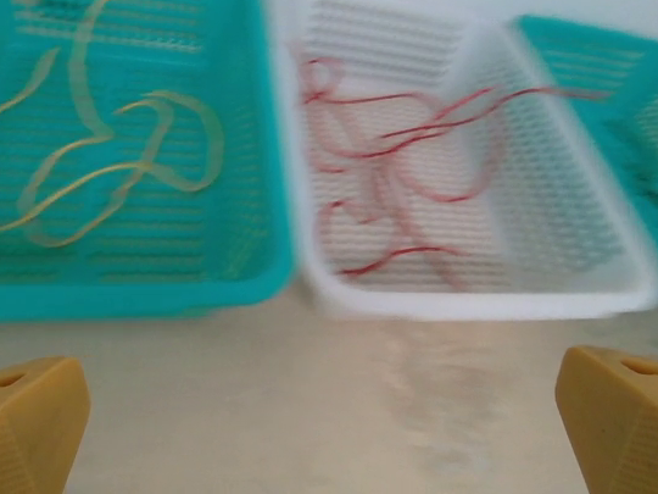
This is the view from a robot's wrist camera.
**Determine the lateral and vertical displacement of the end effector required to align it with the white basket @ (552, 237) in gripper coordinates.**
202 mm right; 136 mm down.

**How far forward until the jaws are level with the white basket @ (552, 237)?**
Approx. 282 mm.

